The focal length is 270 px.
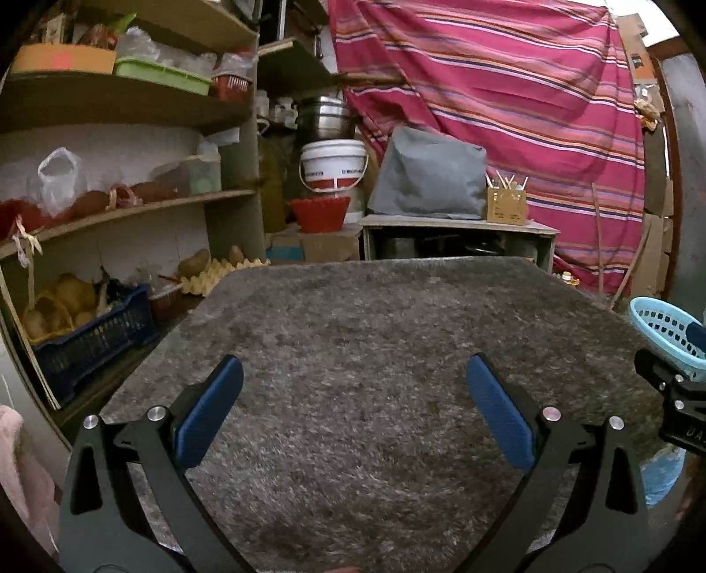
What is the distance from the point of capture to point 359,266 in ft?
1.907

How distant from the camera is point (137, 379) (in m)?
0.239

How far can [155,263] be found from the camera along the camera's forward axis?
0.728 metres

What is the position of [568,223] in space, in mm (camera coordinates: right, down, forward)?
(1160, -311, 1112)

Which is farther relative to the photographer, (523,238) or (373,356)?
(523,238)

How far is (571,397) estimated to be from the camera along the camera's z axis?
0.183 m

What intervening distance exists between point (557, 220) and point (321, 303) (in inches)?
53.90

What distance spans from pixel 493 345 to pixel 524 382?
0.245ft

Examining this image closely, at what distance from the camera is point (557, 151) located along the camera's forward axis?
1006mm

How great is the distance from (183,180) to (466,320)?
2.586ft

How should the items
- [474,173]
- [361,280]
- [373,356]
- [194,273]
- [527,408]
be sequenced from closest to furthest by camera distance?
[527,408] → [373,356] → [361,280] → [194,273] → [474,173]

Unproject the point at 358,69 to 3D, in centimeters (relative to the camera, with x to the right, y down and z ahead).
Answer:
(3.0, -111.5, 112.1)

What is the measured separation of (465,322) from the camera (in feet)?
1.155

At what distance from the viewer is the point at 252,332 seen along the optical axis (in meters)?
0.360

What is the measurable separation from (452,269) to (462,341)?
285 mm

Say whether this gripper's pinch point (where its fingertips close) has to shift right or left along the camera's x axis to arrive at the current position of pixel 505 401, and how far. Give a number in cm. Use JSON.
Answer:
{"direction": "right", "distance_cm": 5.0}

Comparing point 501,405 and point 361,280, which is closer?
point 501,405

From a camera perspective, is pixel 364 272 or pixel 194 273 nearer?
pixel 364 272

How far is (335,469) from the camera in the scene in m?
0.163

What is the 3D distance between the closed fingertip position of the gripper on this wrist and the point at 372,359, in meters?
0.174

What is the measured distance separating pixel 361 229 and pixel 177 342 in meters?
0.805

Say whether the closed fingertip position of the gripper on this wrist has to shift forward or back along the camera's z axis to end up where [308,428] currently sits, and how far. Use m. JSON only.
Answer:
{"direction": "forward", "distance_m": 0.073}

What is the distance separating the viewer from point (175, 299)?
0.603 metres

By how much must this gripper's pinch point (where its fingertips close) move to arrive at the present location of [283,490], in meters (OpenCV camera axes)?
(-0.049, 0.111, 0.013)

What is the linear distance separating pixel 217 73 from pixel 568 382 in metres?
1.064

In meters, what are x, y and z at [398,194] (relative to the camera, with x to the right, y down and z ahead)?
(0.193, -0.368, 1.110)

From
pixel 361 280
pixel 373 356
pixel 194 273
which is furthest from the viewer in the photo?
pixel 194 273
